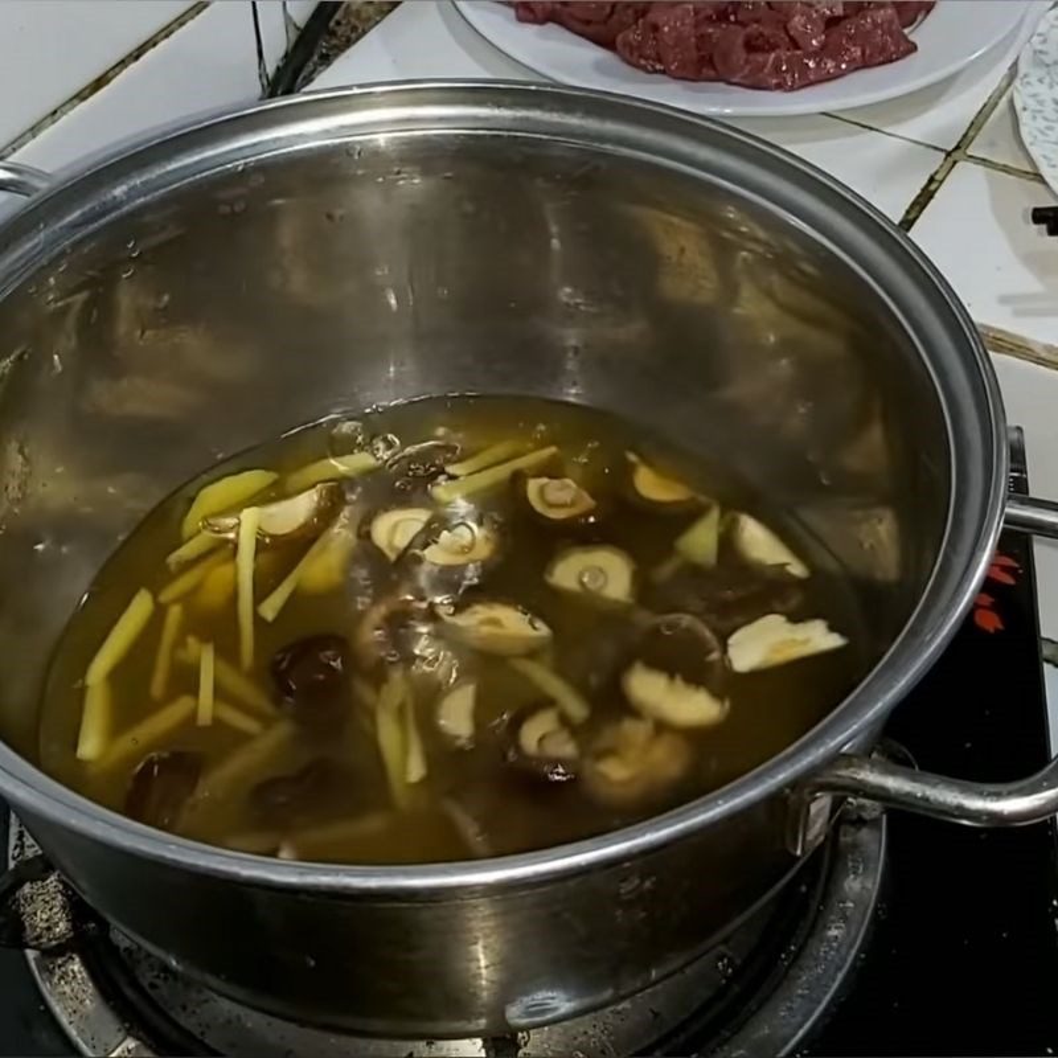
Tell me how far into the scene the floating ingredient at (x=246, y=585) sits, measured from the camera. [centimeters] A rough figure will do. 57 cm or so.
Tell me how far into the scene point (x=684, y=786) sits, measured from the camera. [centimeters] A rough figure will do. 52 cm or so.
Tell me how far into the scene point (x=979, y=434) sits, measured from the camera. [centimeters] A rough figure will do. 47 cm or so.
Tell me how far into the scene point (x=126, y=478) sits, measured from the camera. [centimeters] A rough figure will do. 59 cm or so.
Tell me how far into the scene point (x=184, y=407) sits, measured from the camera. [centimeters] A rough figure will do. 59 cm or so.
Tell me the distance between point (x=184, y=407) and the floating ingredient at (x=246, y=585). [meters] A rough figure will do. They're about 0.05 m apart.
